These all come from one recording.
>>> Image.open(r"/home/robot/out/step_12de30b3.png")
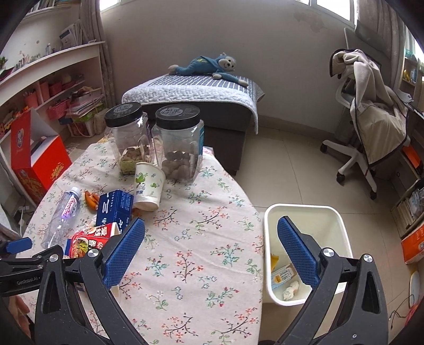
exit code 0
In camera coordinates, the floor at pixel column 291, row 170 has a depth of 84cm.
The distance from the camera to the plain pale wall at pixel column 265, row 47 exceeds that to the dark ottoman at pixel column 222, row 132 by 18cm.
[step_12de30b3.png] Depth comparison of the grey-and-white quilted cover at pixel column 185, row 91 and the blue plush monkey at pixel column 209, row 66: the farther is the blue plush monkey.
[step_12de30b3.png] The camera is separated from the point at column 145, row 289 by 20cm.
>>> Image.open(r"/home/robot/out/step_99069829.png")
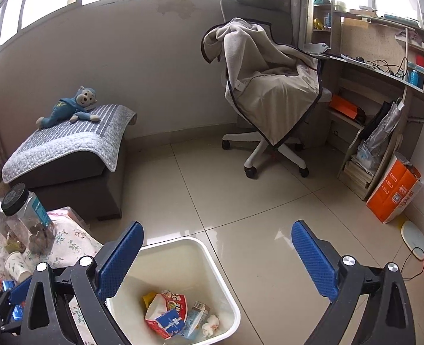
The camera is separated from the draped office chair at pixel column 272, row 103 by 65cm.
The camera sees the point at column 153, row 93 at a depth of 103cm.
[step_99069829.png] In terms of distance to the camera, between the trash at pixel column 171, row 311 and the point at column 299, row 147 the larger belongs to the point at column 299, row 147.
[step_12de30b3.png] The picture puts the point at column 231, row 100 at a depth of 51cm.
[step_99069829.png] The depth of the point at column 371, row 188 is 73cm.
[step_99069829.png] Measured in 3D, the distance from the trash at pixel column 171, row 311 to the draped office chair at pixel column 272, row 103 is 76cm.
